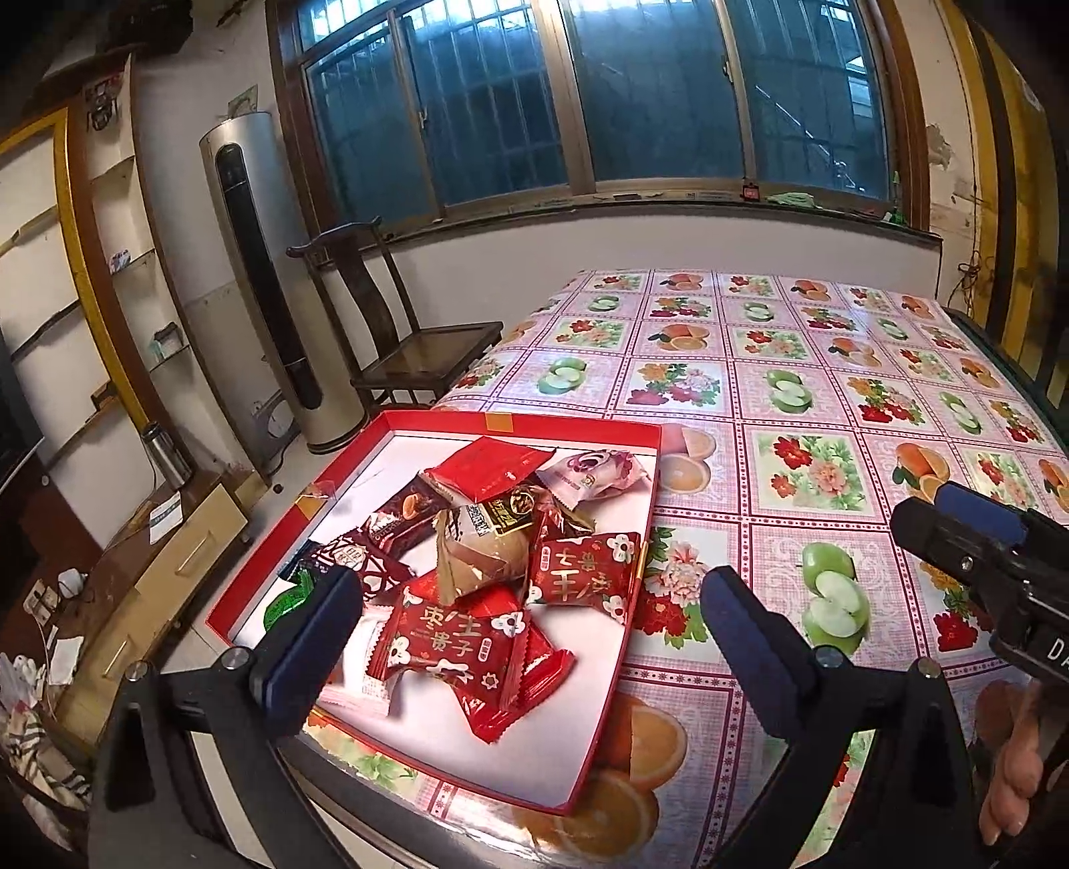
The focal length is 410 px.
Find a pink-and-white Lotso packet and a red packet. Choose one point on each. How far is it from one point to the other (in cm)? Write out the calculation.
Pink-and-white Lotso packet: pixel (351, 689), depth ≈ 17.5 cm
Red packet: pixel (580, 571), depth ≈ 19.9 cm
Difference across the image ≈ 13.6 cm
Depth difference = 19.9 - 17.5 = 2.4 cm
Total distance = sqrt(difference across the image^2 + depth difference^2) = sqrt(13.6^2 + 2.4^2) = 13.8 cm
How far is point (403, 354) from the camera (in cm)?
141.1
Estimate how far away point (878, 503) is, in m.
0.230
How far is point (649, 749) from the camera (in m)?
0.149
